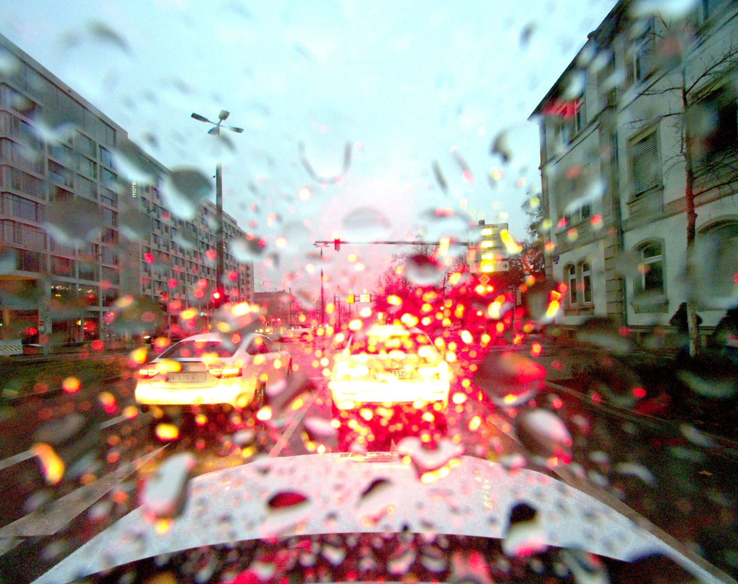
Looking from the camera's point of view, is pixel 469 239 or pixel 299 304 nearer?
pixel 469 239

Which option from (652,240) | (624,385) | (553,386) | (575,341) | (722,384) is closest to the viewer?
(722,384)

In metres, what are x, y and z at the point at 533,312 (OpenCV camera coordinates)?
(7.29, 0.96, 15.77)

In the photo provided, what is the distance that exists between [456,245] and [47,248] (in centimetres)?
5303

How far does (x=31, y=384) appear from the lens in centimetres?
899

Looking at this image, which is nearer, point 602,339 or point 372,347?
point 372,347

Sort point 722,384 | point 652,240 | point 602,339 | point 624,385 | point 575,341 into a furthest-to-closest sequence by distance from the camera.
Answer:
1. point 575,341
2. point 602,339
3. point 652,240
4. point 624,385
5. point 722,384

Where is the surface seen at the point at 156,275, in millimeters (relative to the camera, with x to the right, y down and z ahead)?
(-38884, -2785, 63449)

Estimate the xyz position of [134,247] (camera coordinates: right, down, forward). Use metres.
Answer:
(-39.92, -7.32, 59.47)

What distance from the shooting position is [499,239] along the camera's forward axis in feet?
53.9

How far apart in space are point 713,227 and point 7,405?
57.9 feet

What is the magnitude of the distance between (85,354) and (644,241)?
94.8ft

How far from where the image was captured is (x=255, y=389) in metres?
5.56

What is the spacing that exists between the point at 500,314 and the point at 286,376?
75516mm

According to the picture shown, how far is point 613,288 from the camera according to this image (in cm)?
1361

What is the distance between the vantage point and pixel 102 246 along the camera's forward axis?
5383 cm

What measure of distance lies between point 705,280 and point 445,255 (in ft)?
29.6

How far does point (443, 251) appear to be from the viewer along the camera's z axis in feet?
55.7

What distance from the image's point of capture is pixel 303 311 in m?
48.5

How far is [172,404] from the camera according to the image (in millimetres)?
4889

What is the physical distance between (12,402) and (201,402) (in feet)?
16.5

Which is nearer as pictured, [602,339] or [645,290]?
[645,290]

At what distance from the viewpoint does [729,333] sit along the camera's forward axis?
25.1 ft
